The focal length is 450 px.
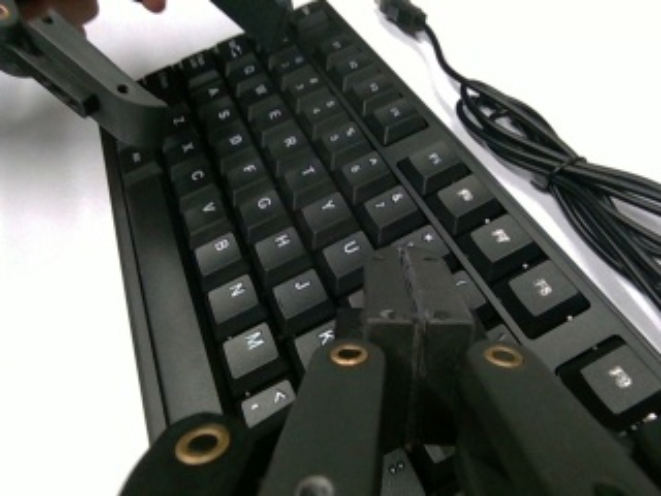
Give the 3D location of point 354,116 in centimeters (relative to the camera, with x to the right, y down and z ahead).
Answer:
(1.0, -5.2, 17.8)

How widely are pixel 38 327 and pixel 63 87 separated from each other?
9.0 centimetres

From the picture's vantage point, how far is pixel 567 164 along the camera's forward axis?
15.1 centimetres

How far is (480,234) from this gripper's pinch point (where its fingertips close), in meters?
0.037

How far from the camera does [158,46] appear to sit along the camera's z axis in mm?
272

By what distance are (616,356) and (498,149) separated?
0.090 m

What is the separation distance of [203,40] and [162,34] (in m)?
0.034

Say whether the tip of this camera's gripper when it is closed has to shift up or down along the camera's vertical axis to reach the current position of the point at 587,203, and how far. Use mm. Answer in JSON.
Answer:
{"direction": "up", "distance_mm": 21}

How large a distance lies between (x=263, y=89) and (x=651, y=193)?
154mm

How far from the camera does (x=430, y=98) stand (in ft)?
0.667

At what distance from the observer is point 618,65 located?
192 mm

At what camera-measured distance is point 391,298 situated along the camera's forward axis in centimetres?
7.5

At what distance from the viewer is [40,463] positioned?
0.473ft

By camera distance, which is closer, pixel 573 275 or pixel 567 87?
pixel 573 275

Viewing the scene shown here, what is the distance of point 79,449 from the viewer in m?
0.144

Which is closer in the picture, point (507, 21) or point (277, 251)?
point (277, 251)

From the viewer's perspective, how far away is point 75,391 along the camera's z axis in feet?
0.511

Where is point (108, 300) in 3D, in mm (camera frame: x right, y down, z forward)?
(-84, 20, 175)

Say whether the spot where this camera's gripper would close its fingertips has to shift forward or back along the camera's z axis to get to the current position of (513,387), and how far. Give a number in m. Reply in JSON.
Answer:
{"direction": "back", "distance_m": 0.054}

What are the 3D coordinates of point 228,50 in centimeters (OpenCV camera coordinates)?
(-5.0, -9.7, 22.3)

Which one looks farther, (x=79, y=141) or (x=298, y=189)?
(x=79, y=141)

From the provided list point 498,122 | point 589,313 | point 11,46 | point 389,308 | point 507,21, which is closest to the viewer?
point 389,308

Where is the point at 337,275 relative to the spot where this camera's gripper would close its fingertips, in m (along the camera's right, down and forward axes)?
(-0.013, 0.002, 0.024)

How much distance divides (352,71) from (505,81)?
7.1cm

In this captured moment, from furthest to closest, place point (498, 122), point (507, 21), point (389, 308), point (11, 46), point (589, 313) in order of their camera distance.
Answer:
point (507, 21) → point (498, 122) → point (11, 46) → point (589, 313) → point (389, 308)

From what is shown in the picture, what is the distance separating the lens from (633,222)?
13.9cm

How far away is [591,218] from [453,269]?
5.4 cm
